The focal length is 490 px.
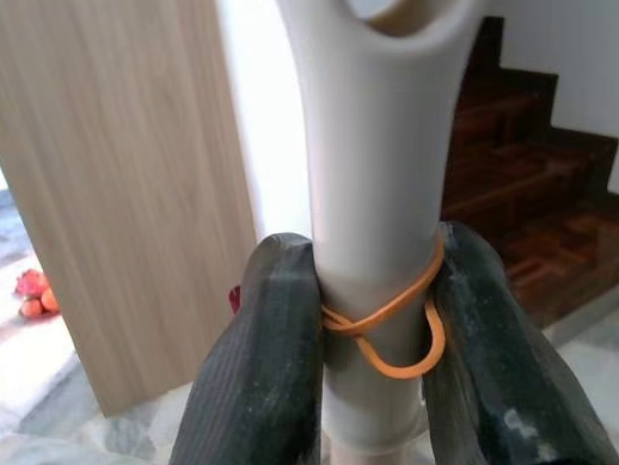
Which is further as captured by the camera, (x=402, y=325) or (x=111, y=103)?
(x=111, y=103)

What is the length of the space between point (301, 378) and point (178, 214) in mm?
1030

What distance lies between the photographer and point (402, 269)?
7.2 cm

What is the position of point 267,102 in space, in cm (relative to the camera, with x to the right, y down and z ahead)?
(-7.4, -23.2, 86.8)

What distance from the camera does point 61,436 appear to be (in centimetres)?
112.2

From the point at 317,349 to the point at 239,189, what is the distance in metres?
1.049

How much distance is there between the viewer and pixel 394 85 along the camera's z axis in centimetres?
6.0

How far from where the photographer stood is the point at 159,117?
96.0cm

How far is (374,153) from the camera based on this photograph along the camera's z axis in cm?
6.3

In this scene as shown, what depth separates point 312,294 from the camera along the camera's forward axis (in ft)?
0.231

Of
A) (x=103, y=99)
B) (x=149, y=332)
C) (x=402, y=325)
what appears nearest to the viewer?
(x=402, y=325)

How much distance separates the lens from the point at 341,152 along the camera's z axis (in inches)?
2.55

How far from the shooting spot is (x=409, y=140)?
0.063 meters

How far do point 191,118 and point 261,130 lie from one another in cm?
16.0

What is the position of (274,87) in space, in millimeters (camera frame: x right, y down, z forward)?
(-58, -244, 819)

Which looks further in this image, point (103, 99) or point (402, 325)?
point (103, 99)
